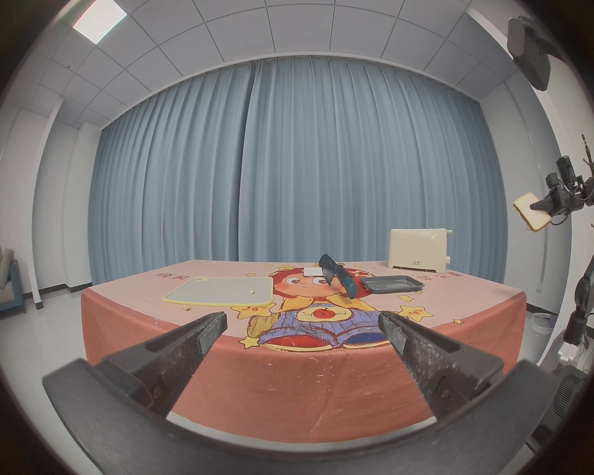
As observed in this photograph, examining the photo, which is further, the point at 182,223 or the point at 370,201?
the point at 182,223

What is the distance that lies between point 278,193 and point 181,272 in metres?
0.94

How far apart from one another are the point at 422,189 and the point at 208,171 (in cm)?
189.8

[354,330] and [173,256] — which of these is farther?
[173,256]

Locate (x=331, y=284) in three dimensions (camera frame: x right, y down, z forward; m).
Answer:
(0.096, 0.133, 0.426)

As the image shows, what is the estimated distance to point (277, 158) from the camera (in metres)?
1.24

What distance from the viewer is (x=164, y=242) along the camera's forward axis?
4.301 ft

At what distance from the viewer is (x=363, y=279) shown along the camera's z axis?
1.382ft

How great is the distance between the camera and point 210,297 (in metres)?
0.32

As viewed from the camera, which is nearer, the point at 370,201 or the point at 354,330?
the point at 354,330

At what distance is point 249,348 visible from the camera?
171 mm

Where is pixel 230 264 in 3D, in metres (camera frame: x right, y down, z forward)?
(-0.297, 0.129, 0.680)

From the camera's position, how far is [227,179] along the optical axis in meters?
1.22

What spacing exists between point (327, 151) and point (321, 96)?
0.62 meters

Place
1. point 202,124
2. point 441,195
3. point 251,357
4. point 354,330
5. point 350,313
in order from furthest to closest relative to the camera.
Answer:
1. point 202,124
2. point 441,195
3. point 350,313
4. point 354,330
5. point 251,357

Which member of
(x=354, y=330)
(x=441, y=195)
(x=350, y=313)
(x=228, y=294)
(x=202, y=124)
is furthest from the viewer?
(x=202, y=124)

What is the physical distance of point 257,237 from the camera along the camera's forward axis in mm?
1252

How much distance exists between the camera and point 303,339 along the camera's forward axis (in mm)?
195

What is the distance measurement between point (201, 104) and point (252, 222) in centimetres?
147.1

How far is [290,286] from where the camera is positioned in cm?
41.8

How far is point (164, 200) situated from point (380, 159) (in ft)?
6.71

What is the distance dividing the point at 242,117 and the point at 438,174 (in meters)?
1.89

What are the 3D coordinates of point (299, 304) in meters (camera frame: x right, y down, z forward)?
(0.006, 0.137, 0.306)
